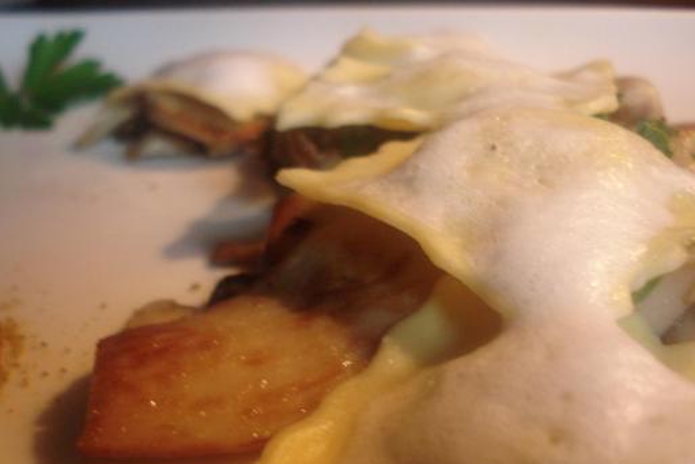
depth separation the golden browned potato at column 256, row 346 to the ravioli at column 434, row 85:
36 millimeters
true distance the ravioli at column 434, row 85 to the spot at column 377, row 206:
49 millimeters
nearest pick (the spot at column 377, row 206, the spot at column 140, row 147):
the spot at column 377, row 206
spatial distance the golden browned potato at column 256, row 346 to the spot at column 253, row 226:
58 millimeters
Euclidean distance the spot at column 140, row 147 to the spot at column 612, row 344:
137 millimeters
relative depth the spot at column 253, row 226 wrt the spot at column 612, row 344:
83 millimeters
